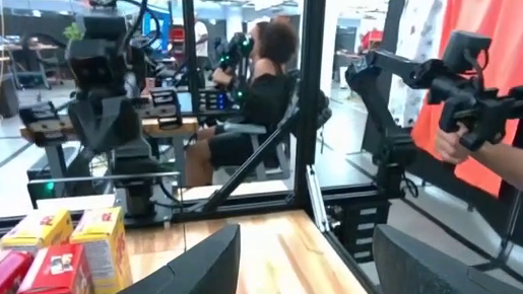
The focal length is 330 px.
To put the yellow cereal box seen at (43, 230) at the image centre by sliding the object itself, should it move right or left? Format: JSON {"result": "right"}
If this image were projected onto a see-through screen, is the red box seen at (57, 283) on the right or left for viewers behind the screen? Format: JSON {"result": "right"}
